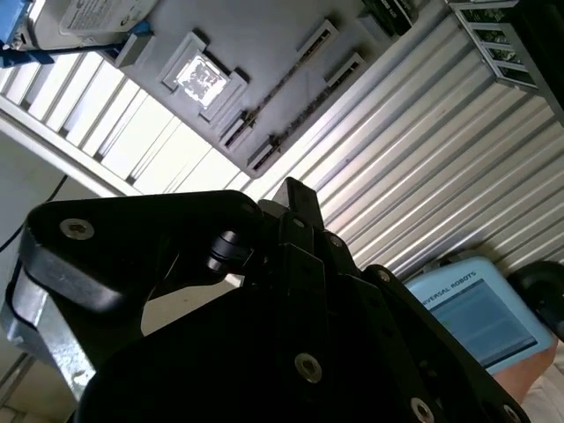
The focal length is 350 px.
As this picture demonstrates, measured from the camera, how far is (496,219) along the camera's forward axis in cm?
40.4

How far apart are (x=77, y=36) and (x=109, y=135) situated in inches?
5.90

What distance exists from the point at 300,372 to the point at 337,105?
1.029 ft

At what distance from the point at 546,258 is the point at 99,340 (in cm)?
52.0

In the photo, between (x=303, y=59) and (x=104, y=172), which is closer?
(x=303, y=59)

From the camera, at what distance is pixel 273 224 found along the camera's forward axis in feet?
0.386

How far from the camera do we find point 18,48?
0.604 ft

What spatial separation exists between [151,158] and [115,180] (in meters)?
0.052

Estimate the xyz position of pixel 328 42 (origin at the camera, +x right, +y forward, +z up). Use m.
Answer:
(0.040, 0.295, 0.143)

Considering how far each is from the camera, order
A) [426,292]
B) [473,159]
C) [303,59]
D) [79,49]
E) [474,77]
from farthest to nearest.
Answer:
1. [426,292]
2. [473,159]
3. [474,77]
4. [303,59]
5. [79,49]

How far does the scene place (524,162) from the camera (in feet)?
1.215

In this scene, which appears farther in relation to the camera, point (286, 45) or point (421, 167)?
point (421, 167)

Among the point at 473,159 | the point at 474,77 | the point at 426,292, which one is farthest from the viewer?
the point at 426,292

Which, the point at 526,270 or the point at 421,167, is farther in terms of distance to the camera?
the point at 526,270

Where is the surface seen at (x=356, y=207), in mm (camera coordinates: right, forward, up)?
(86, 398, 4)

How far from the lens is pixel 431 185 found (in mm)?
384

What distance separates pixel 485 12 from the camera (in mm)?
246

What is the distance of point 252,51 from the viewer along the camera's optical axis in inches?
12.24

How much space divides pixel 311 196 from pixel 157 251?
81mm

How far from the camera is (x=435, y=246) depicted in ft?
1.389

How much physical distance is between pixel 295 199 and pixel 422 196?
0.294m

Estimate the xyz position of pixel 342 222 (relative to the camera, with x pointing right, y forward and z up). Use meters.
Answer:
(0.071, 0.408, -0.014)

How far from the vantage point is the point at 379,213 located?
0.403 m
